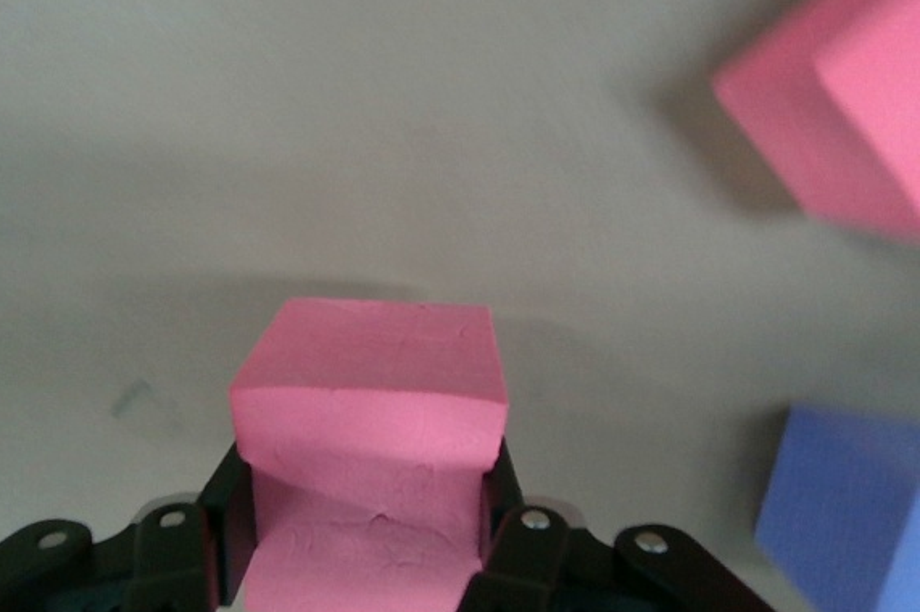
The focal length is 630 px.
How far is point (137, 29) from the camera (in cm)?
21.5
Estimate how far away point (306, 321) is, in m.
0.167
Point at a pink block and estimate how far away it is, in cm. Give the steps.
Position in the image: (369, 405)
Opposite edges: (243, 456), (486, 468)
Apparent span = sqrt((486 - 243)**2 + (468 - 456)**2) = 243 px
Physical span ~ 5.4 cm
Distance = focal length * physical span / apparent span = 630 * 5.4 / 243 = 14.0 cm
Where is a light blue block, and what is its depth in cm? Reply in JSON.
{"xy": [840, 522], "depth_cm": 20.8}
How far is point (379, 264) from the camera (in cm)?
23.0
